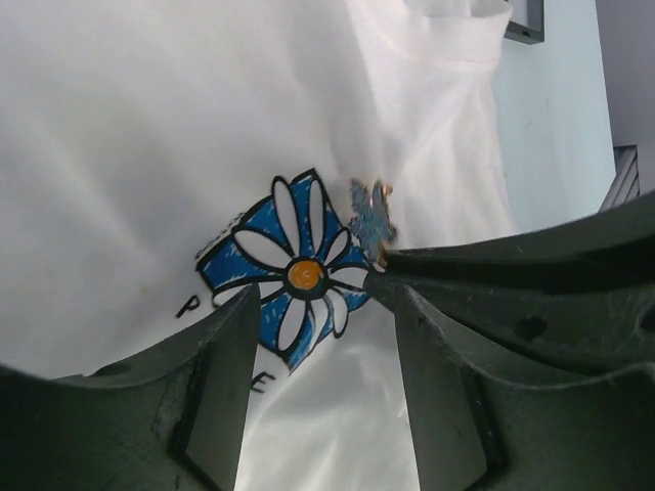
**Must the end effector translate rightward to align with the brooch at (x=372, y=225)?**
Yes

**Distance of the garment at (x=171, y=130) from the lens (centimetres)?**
The camera is 13.3 centimetres from the garment at (x=171, y=130).

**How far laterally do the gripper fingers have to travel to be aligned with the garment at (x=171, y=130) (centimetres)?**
5.2 centimetres to the left, approximately.

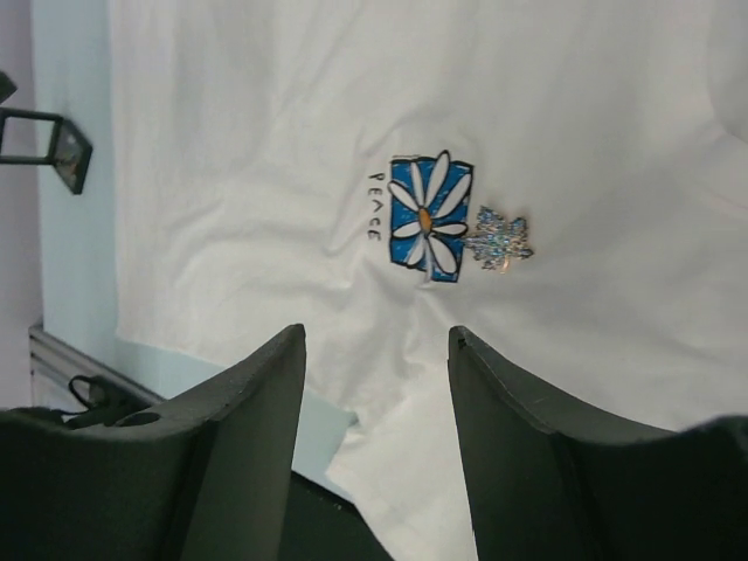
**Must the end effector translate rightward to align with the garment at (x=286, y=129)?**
No

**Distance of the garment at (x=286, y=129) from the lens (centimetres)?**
The camera is 36.4 centimetres from the garment at (x=286, y=129).

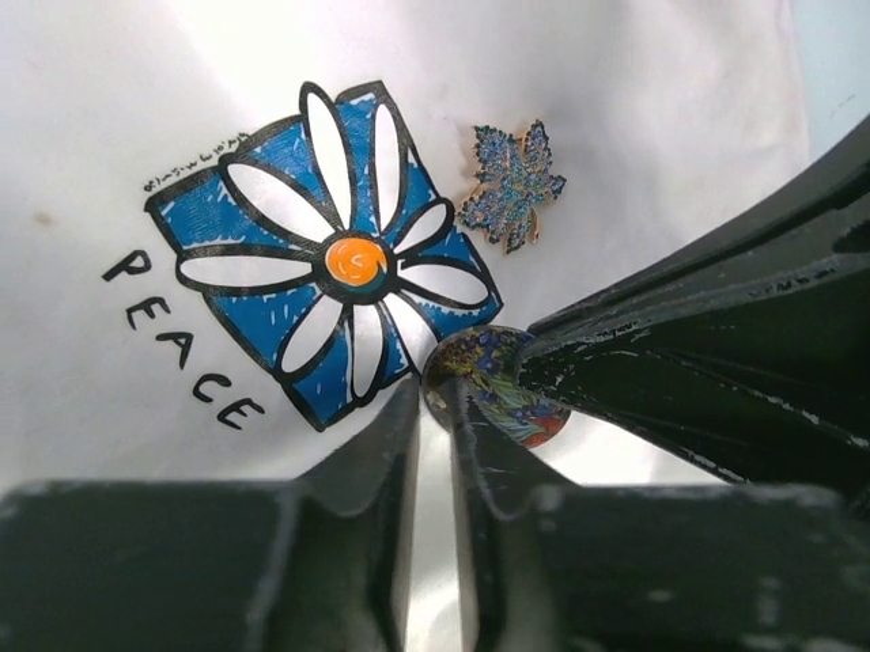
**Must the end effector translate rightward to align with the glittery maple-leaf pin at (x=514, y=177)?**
Yes

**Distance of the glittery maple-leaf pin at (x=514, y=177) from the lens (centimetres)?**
The camera is 16.0 centimetres from the glittery maple-leaf pin at (x=514, y=177).

